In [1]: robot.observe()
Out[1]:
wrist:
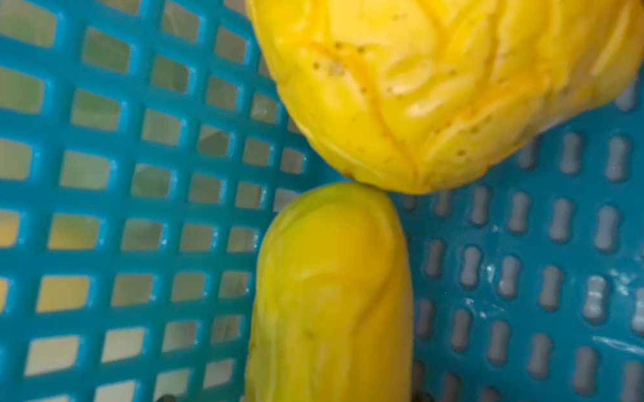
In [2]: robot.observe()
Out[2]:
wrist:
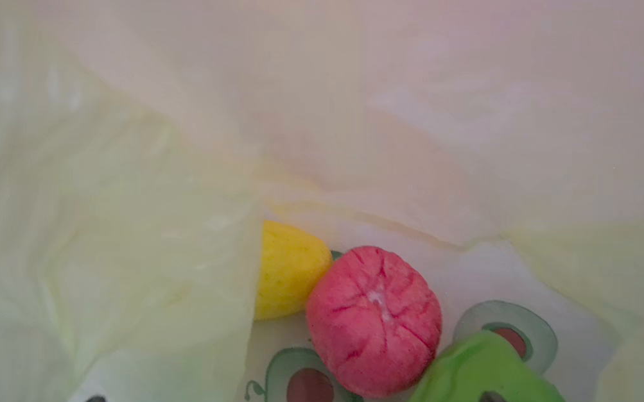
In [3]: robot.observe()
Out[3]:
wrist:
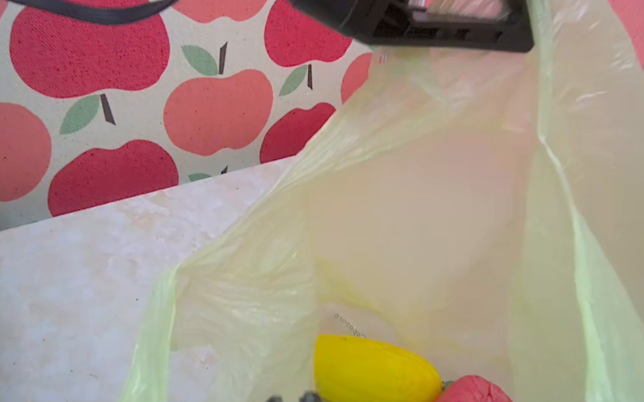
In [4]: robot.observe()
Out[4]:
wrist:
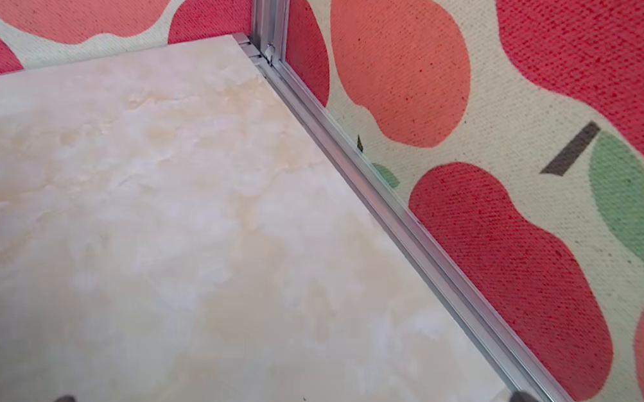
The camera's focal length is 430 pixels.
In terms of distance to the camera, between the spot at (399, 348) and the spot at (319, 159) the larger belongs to the spot at (319, 159).
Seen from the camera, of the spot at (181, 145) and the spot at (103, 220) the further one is the spot at (181, 145).
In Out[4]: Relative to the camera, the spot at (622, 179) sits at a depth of 24.8 cm.
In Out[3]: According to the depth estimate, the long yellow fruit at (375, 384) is 35.9 cm from the camera.
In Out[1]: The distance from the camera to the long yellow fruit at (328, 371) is 7.6 cm.
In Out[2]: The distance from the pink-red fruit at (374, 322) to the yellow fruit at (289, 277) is 5.6 cm.
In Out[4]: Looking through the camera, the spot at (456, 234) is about 37.2 cm away.
